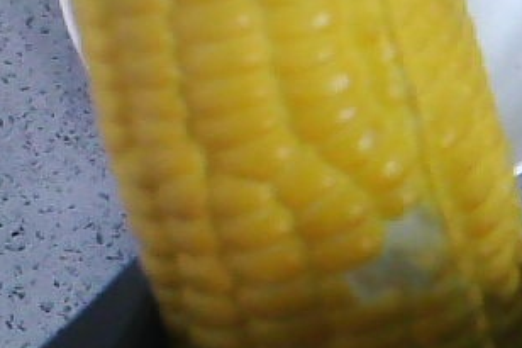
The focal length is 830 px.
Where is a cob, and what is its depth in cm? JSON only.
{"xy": [305, 145], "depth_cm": 8.4}
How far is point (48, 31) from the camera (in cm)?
29.5
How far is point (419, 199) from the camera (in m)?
0.088
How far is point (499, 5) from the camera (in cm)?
28.8
